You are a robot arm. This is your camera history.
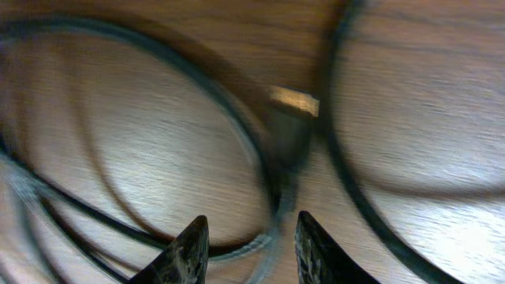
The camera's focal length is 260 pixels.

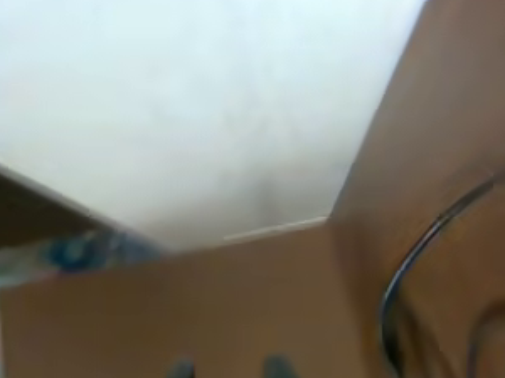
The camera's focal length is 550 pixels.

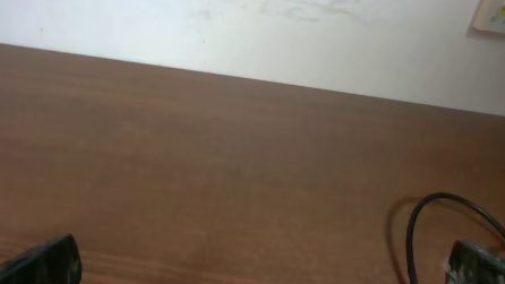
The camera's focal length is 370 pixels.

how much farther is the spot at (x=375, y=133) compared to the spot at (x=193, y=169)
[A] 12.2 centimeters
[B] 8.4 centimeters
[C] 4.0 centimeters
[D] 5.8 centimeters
A
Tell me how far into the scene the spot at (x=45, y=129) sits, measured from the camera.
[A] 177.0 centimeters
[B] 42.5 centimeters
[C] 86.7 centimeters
B
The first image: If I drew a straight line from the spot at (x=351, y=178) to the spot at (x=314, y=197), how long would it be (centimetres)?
1.6 centimeters
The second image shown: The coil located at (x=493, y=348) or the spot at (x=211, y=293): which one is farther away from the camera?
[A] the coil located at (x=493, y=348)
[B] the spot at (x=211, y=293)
B
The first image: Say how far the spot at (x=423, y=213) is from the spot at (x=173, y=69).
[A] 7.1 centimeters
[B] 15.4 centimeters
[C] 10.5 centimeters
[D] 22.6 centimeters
C
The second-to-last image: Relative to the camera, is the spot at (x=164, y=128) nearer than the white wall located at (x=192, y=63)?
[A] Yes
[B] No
B
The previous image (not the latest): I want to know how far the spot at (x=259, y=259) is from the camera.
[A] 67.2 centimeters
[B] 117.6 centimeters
B
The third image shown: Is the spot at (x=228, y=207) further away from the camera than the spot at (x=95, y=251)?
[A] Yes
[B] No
A
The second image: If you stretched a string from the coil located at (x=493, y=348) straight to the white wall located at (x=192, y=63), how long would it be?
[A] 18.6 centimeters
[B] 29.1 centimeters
B
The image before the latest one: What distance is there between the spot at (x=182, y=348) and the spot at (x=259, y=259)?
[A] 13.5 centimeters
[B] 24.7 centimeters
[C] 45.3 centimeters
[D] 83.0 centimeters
B
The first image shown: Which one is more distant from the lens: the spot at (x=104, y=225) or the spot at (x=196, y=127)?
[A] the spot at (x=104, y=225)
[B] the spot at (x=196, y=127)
A
